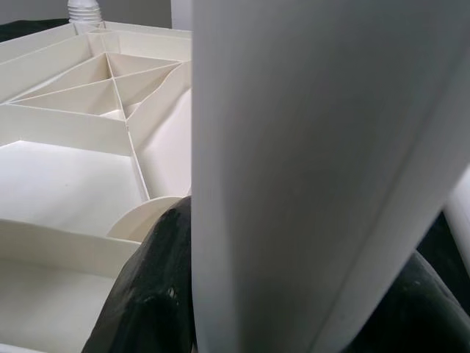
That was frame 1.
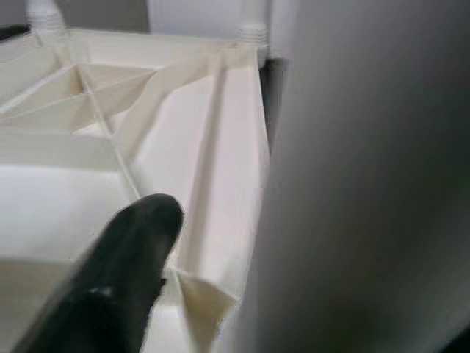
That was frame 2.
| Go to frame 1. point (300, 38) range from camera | 4.1 centimeters. |
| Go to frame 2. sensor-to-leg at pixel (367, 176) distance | 6.8 centimeters. |
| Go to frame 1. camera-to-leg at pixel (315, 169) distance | 4.9 centimeters. |
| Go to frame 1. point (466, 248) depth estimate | 18.5 centimeters. |
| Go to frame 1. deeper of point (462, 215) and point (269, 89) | Point (462, 215). |
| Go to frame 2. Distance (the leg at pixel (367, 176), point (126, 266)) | 5.8 centimeters. |
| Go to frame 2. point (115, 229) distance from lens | 7.4 centimeters. |
